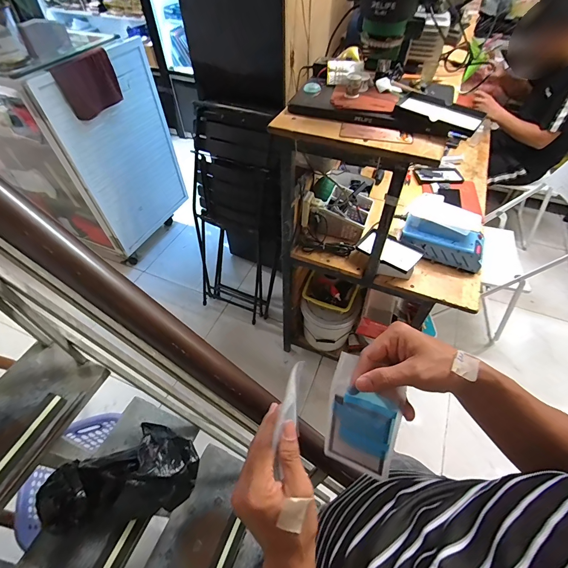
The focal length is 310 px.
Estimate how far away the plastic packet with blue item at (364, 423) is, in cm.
35.3
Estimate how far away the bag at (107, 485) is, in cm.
69.6
